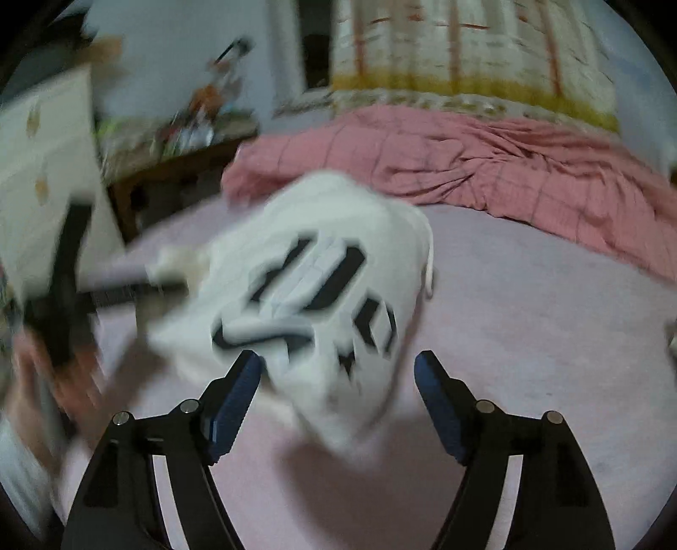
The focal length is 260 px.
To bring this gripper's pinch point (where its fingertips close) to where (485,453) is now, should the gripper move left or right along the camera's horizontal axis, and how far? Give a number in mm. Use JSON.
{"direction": "right", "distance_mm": 38}

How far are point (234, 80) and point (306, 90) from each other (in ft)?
1.637

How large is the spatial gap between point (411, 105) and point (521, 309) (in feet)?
3.426

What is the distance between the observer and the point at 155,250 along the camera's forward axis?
511mm

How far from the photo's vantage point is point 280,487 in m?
0.130

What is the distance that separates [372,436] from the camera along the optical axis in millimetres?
160

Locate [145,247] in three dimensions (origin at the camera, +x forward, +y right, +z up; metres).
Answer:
(0.538, -0.496, 0.098)

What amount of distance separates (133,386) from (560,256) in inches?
25.23

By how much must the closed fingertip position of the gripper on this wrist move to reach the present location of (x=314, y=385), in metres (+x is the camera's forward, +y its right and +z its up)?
(-0.006, -0.012, -0.013)

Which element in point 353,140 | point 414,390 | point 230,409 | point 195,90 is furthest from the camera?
point 195,90

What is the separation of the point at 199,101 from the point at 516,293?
1.776 meters

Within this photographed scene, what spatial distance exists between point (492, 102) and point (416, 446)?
1.139 metres

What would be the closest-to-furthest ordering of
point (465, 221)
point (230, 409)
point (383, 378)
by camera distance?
point (230, 409)
point (383, 378)
point (465, 221)

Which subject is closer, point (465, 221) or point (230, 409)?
point (230, 409)

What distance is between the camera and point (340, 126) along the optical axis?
0.574 m

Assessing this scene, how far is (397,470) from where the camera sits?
13.6 cm

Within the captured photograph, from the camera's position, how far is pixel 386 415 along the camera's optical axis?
17.4 cm

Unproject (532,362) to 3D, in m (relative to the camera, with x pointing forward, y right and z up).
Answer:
(0.188, 0.184, -0.073)

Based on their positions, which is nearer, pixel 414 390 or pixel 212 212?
pixel 414 390

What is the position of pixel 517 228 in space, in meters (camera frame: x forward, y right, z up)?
(0.425, 0.362, 0.114)

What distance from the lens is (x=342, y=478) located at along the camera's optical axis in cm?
13.5

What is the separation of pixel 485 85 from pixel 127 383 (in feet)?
4.242

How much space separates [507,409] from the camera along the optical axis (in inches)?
6.09

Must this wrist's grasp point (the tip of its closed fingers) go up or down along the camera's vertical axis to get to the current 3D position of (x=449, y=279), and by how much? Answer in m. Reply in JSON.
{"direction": "up", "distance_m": 0.044}

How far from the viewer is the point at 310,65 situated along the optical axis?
1.150 meters

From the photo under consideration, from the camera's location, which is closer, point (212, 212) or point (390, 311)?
point (390, 311)

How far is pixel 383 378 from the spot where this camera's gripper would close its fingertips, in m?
0.049
